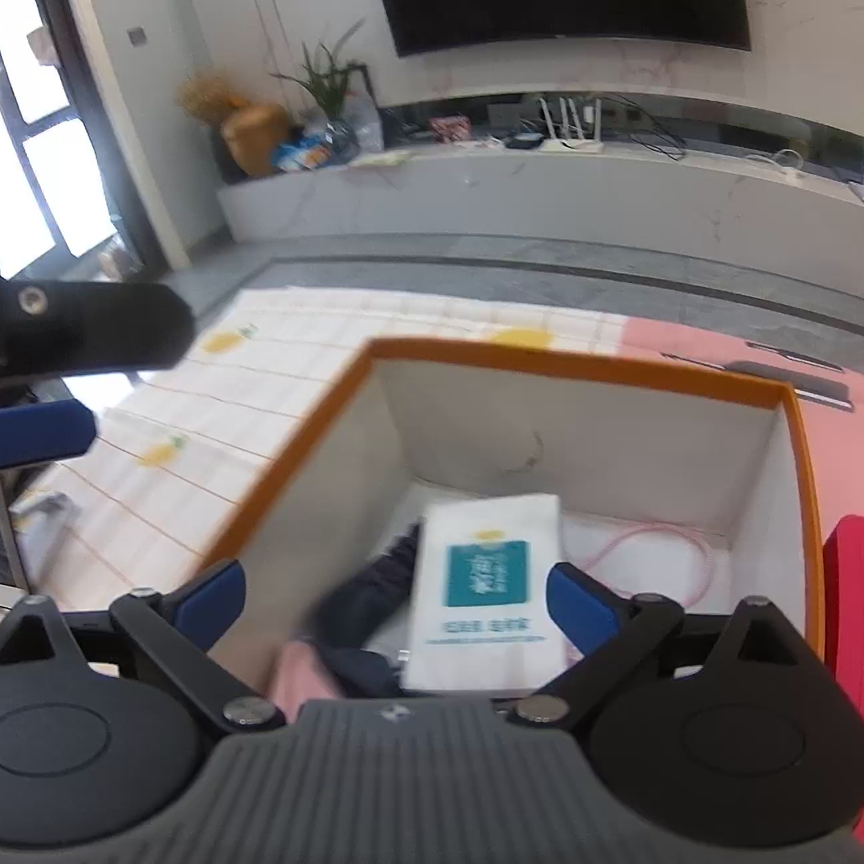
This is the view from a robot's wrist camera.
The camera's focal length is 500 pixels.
Prompt: In the robot's view, is the teal label wider than 80 mm?
Response: no

Prompt: Compared to the teal label, does the pink cloth seen at (300,679) lie to the left or the right in this wrist-camera image?
Response: left

Prompt: From the camera's view, compared with the white tissue pack, is the pink cloth seen at (300,679) right or left?
Response: left

